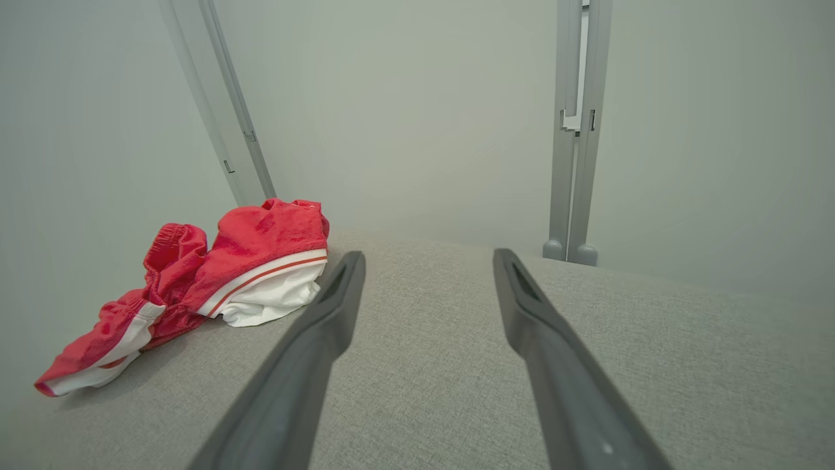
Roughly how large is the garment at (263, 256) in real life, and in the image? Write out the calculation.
Real span ≈ 15.5 cm
Opposite edges: (239, 326), (283, 201)
Span in the image = √((283 - 239)² + (326 - 201)²) = 133 px
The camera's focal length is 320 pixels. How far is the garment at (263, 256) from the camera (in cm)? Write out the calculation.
Distance = focal length × real span / span in the image = 320 × 15.5 / 133 = 37.3 cm
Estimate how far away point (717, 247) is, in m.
0.526
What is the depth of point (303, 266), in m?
0.369
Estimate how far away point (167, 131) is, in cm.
74.3
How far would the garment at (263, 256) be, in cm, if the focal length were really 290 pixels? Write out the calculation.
Distance = focal length × real span / span in the image = 290 × 15.5 / 133 = 33.8 cm
